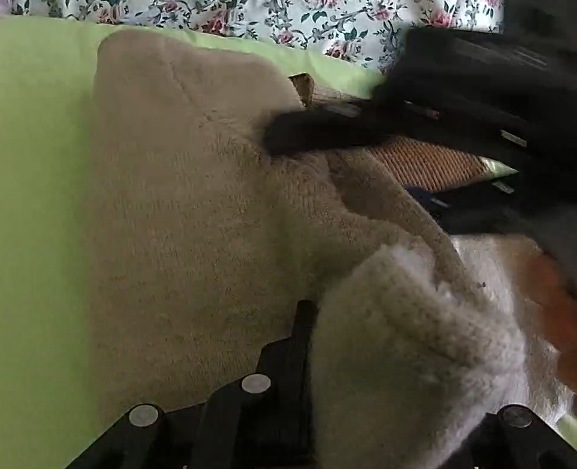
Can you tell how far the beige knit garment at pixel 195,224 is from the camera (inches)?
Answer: around 5.8 inches
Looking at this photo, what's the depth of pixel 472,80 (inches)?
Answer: around 3.3 inches
